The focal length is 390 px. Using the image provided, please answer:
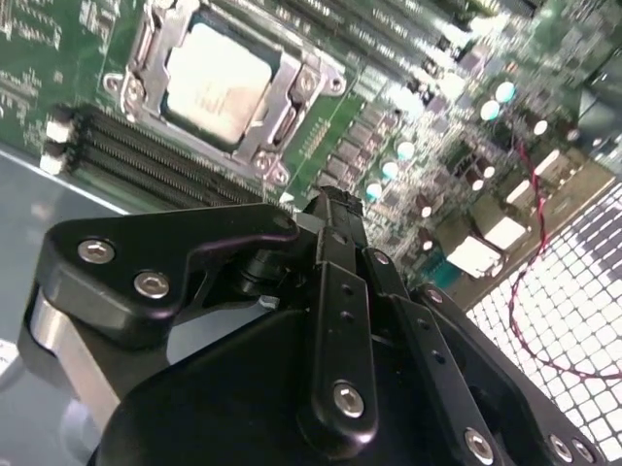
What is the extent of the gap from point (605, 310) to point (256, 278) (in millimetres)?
130

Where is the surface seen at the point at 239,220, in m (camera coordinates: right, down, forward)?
(-0.018, -0.003, 0.101)

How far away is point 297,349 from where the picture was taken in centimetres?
7.7

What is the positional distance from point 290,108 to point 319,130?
0.063ft

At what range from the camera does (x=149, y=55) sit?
17.4 centimetres

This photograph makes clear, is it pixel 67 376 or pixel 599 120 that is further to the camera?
pixel 599 120

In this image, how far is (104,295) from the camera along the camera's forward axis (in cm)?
6.4

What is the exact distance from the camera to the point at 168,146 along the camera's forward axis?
20.3 cm

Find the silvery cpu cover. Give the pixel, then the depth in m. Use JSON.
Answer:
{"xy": [292, 93], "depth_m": 0.181}

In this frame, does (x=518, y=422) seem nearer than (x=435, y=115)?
Yes

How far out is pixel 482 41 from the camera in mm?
157

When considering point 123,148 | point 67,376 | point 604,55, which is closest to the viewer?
point 67,376

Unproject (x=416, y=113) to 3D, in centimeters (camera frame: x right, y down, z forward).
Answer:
(5.2, -5.7, 18.5)

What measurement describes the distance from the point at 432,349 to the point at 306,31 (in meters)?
0.144

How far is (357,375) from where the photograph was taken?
6.8 centimetres

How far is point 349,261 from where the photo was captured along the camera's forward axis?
109mm

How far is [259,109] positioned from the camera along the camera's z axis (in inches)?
7.21
